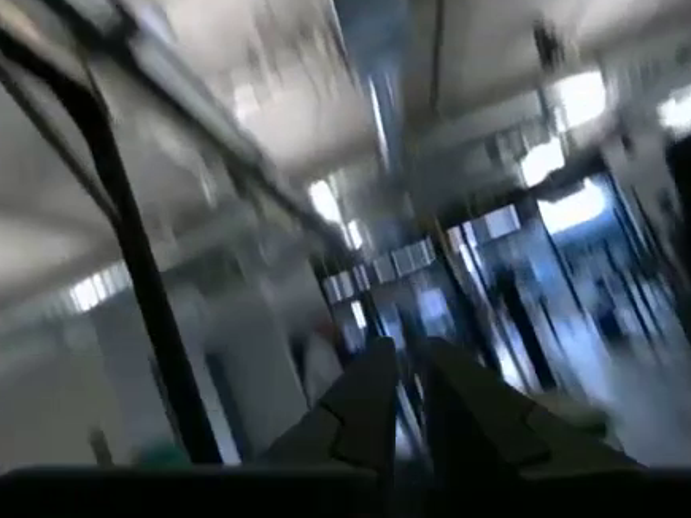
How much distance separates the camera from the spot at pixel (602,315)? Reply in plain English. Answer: 2.92 meters or so.
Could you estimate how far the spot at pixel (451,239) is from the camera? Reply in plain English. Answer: It's about 3.27 meters away.
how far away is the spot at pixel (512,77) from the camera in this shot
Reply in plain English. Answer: I'd say 2.54 meters.
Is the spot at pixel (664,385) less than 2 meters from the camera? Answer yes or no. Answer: no
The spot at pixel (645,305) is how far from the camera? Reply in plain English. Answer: Looks like 2.85 meters.
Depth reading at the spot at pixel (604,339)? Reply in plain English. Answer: 2.87 meters or so.
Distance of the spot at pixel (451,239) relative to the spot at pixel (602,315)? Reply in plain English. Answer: My estimate is 1.00 meters.
